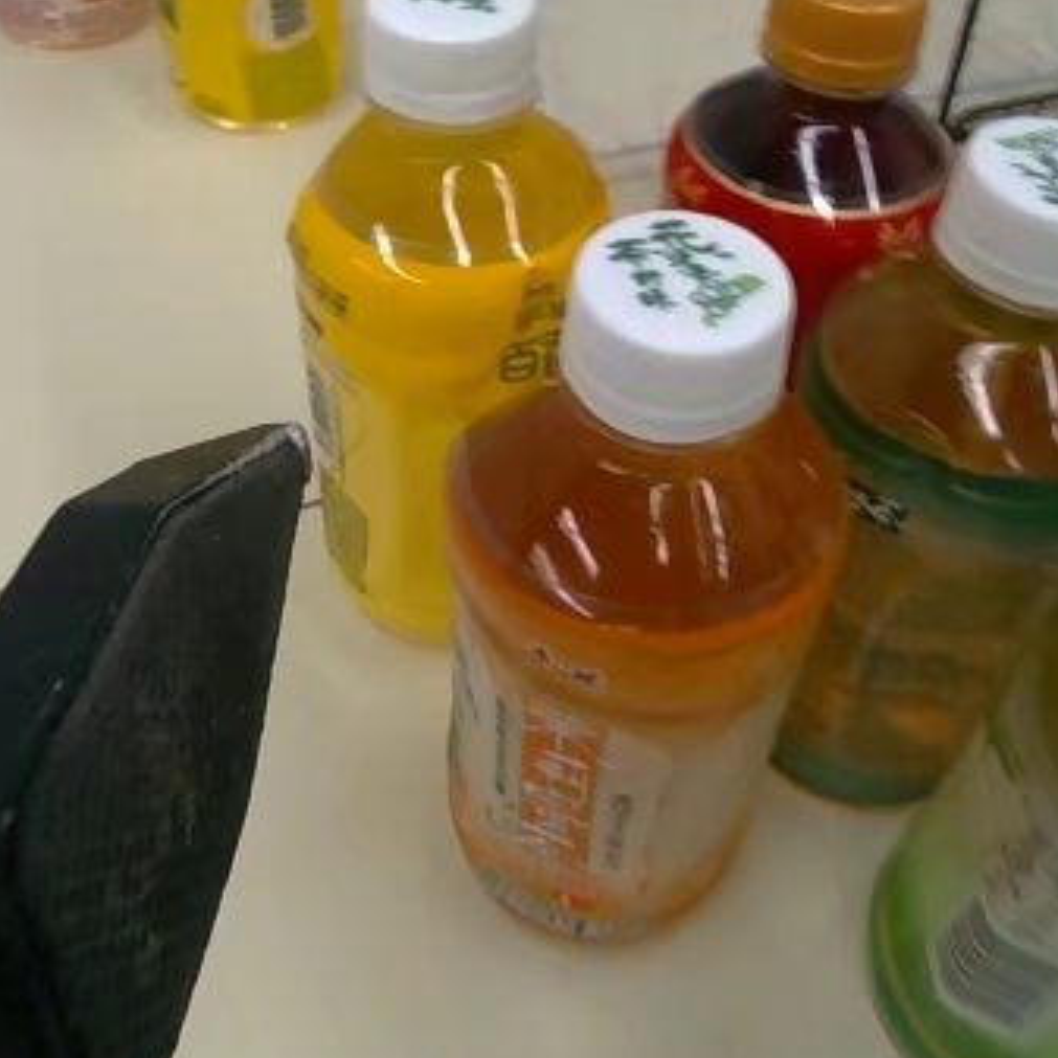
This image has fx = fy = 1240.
1. distance from camera to the orange tea located at (638, 594)?
[A] 11 cm [B] 17 cm [C] 7 cm [D] 4 cm
B
2. What width must the gripper clear to close on the orange tea located at (638, 594)?
[A] 3 cm [B] 6 cm
B
